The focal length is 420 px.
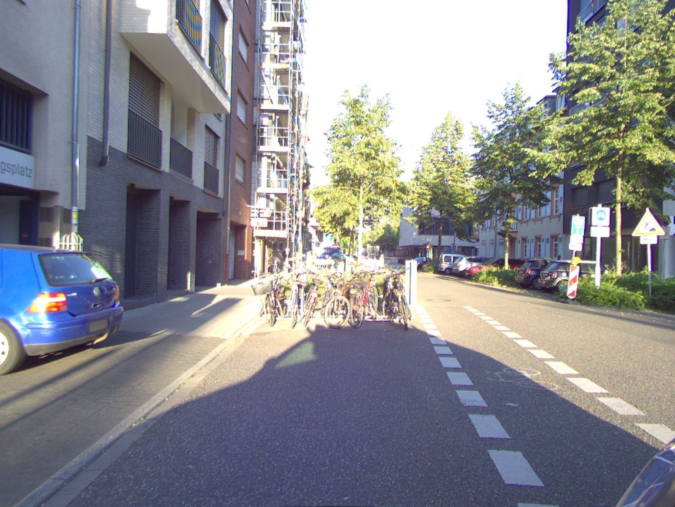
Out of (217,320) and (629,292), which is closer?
(217,320)

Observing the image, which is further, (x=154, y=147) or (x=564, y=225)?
(x=564, y=225)

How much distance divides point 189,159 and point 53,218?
6.60 meters

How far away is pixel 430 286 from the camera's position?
1946 cm

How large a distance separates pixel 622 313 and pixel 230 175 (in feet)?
46.2

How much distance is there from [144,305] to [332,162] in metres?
6.88

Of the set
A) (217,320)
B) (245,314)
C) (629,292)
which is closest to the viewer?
(217,320)

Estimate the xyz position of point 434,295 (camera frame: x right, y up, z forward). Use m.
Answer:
(3.42, -1.44, 14.87)

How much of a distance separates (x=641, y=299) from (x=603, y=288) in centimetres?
116

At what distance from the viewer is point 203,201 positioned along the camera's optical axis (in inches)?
564

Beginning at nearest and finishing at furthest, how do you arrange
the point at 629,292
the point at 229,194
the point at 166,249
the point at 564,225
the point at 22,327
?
the point at 22,327 → the point at 166,249 → the point at 629,292 → the point at 229,194 → the point at 564,225

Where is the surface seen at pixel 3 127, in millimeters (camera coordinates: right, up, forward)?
(-4886, 1766, 6039)

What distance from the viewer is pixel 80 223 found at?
7.54 metres

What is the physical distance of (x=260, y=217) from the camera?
21.3 meters

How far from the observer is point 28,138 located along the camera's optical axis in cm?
666

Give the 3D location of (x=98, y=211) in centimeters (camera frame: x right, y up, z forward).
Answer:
(-468, 80, 811)

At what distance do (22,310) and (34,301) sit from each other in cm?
15

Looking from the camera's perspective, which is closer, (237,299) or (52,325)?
(52,325)

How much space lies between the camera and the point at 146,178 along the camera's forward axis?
10041 millimetres

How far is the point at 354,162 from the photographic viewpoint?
1348 centimetres

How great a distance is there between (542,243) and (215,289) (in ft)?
89.3

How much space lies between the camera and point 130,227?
10.6 m

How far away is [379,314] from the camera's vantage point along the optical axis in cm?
957
